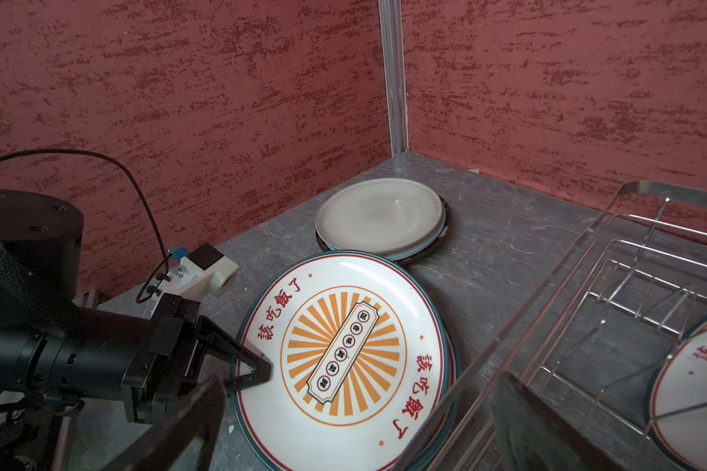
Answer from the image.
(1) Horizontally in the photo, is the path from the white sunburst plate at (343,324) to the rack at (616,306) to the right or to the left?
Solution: right
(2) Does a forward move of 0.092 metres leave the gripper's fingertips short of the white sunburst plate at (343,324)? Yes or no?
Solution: yes
